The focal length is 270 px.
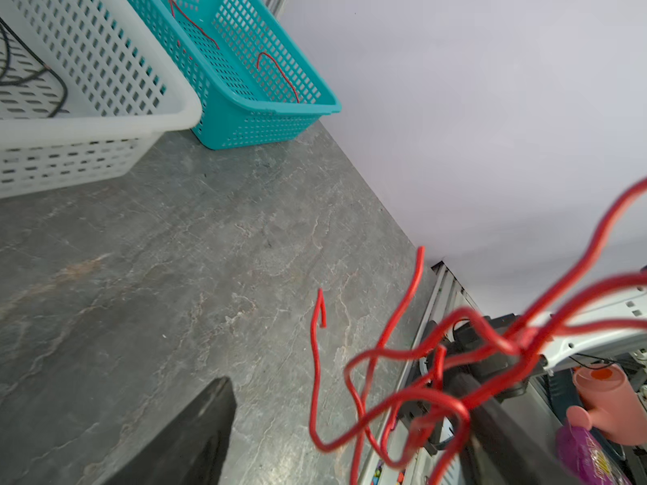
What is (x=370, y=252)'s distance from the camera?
0.491 meters

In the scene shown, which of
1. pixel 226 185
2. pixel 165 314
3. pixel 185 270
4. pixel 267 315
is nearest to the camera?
pixel 165 314

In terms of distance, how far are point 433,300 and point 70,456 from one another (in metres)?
0.528

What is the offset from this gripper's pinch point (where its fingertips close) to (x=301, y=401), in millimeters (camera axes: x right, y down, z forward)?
(-25, 100, 184)

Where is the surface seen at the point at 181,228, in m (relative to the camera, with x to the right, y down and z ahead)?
(-0.149, -0.014, 0.296)

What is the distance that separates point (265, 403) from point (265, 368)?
0.094 ft

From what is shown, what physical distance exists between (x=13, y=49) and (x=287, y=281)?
1.124 feet

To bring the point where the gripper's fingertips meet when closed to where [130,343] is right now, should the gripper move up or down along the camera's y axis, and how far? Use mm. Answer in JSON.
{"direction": "down", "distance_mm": 24}

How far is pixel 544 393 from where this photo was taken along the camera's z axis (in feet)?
2.104

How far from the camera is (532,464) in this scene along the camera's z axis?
59 millimetres

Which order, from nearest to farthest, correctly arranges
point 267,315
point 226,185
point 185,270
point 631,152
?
point 185,270
point 267,315
point 226,185
point 631,152

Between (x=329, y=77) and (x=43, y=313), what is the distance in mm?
662

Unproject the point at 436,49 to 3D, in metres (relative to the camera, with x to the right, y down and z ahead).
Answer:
(0.229, -0.368, 0.538)

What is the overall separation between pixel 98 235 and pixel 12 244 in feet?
0.158

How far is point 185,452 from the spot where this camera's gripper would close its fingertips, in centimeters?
4.6

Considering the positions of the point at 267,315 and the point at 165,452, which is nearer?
the point at 165,452

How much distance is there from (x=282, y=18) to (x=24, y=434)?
80.4cm

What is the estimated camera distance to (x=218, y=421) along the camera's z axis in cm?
8.6

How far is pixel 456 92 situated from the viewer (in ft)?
1.788

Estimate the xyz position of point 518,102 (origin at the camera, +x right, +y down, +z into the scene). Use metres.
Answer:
(0.375, -0.251, 0.501)

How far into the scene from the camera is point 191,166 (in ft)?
1.128

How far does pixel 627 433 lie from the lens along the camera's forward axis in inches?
21.15

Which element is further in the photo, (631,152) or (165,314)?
(631,152)

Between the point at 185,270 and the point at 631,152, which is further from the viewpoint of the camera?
the point at 631,152

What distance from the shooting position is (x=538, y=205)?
0.540 meters

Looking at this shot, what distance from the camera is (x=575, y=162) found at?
1.605ft

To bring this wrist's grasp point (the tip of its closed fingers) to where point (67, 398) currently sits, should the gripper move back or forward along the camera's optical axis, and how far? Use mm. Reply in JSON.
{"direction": "forward", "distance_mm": 94}
